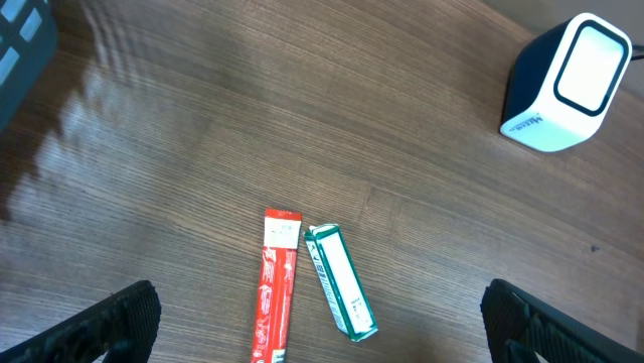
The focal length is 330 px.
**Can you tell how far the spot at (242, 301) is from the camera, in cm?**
Close to 27.7cm.

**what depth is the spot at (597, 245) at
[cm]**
About 40.2cm from the camera.

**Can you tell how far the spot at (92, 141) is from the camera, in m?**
The depth is 0.262m.

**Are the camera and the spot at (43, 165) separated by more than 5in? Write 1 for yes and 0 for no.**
1

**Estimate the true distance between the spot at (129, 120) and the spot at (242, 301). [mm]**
Looks like 180mm.

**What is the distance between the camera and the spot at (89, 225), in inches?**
I'd estimate 10.0in.

